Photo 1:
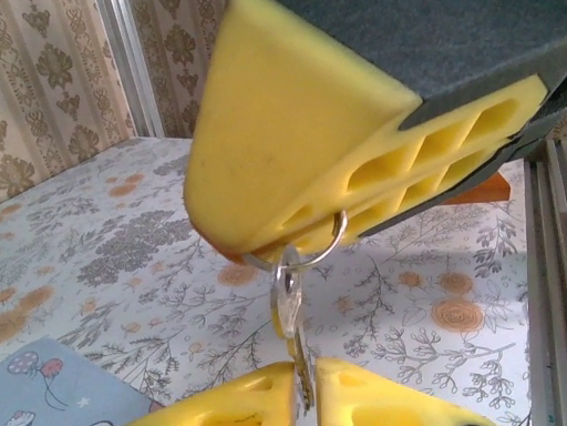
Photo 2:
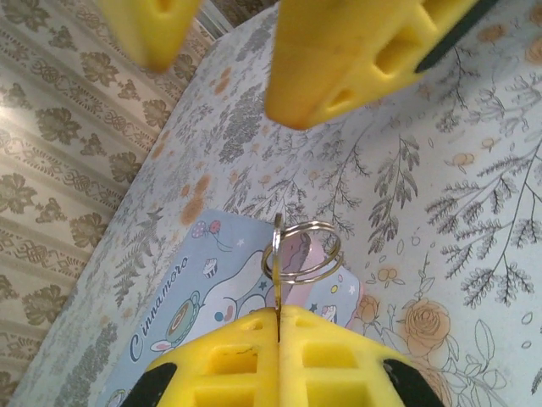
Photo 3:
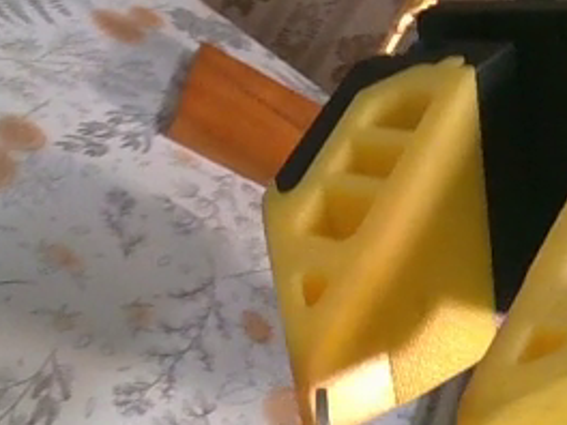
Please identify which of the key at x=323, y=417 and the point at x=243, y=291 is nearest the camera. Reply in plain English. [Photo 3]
Between the key at x=323, y=417 and the point at x=243, y=291, the one that comes first in depth is the key at x=323, y=417.
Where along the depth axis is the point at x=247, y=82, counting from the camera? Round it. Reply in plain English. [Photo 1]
The depth of the point at x=247, y=82 is 6 centimeters.
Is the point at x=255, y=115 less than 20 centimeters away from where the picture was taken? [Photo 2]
no
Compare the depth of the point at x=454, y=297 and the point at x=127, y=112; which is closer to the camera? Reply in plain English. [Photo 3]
Between the point at x=454, y=297 and the point at x=127, y=112, the lens is nearest to the point at x=454, y=297.
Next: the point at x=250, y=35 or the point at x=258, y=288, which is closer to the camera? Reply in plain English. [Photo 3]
When the point at x=250, y=35 and the point at x=258, y=288 are compared by distance to the camera, the closer is the point at x=258, y=288.
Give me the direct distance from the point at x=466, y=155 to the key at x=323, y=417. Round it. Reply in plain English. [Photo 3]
The actual distance between the point at x=466, y=155 and the key at x=323, y=417 is close to 6 centimeters.
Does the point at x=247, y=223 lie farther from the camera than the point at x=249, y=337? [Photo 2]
yes
